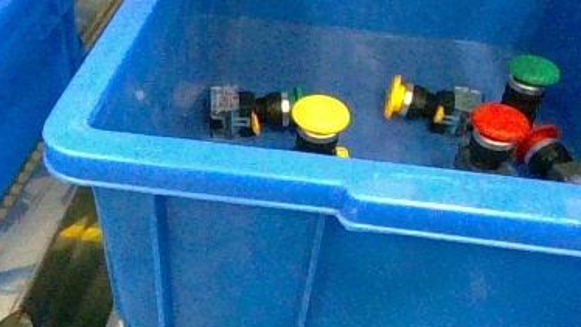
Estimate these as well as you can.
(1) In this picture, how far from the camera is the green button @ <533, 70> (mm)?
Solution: 491 millimetres
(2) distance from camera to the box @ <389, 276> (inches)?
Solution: 10 inches
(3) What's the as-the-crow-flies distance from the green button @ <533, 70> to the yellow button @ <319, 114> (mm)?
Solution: 195 millimetres
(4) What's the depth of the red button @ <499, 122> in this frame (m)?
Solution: 0.45 metres
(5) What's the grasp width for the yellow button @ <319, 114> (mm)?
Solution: 40 millimetres
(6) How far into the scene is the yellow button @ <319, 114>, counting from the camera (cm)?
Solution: 43 centimetres
